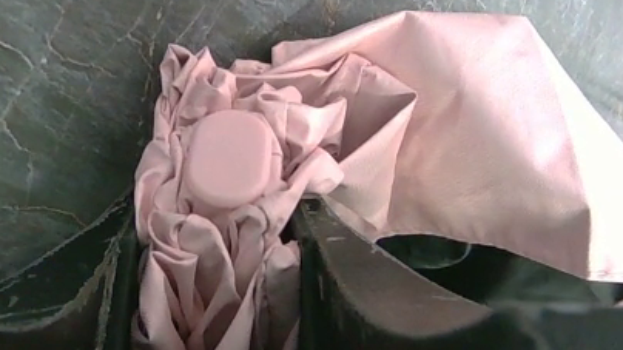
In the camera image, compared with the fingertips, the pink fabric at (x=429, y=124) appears higher.
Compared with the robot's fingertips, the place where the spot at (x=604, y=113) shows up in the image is higher.
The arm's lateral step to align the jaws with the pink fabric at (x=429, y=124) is 0.048 metres to the right.
